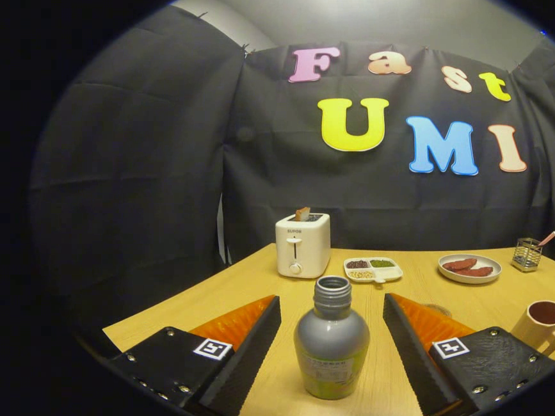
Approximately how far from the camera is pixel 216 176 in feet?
2.98

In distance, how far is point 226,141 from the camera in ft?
3.13

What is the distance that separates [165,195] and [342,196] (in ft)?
2.26

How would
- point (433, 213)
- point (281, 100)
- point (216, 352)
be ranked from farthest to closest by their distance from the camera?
1. point (281, 100)
2. point (433, 213)
3. point (216, 352)

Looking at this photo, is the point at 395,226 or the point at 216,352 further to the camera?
the point at 395,226

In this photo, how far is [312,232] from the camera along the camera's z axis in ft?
1.52

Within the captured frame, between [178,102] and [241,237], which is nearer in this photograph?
[178,102]

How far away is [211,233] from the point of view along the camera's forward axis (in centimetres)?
89.3

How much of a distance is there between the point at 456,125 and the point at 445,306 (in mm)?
875

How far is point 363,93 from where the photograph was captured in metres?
0.77

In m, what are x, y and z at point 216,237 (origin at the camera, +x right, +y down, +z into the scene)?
(-0.284, 0.146, 0.930)

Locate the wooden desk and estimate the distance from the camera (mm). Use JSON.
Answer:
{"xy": [193, 297], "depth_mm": 393}

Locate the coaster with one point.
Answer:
[438,309]

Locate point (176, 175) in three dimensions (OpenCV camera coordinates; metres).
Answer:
(-0.401, -0.142, 0.742)

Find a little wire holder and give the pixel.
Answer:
[527,254]

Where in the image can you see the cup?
(540, 324)

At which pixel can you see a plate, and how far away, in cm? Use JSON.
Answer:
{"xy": [470, 267], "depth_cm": 36.4}

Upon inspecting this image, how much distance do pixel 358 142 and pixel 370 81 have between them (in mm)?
399

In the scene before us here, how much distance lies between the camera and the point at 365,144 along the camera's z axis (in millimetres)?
768

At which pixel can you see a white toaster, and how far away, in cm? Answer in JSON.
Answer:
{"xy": [302, 245], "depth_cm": 46.9}

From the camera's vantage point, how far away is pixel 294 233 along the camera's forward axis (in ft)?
1.53

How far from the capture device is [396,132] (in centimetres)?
72.0

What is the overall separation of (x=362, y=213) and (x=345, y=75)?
2.556 ft
